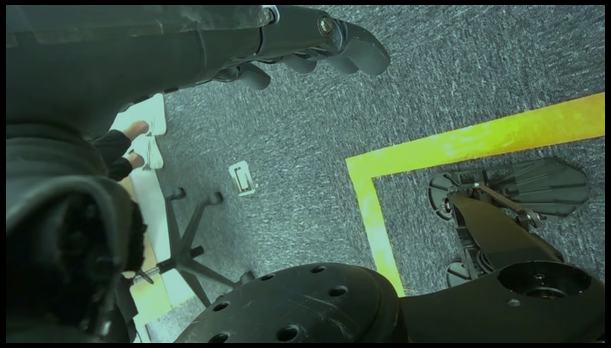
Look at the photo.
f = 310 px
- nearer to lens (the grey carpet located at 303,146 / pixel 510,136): pixel 510,136
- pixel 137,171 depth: 124.3cm
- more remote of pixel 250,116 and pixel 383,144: pixel 250,116
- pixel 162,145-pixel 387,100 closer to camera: pixel 387,100
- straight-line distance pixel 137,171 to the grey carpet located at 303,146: 84.8cm
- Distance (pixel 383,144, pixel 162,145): 91.2cm
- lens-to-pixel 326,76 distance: 65.7cm
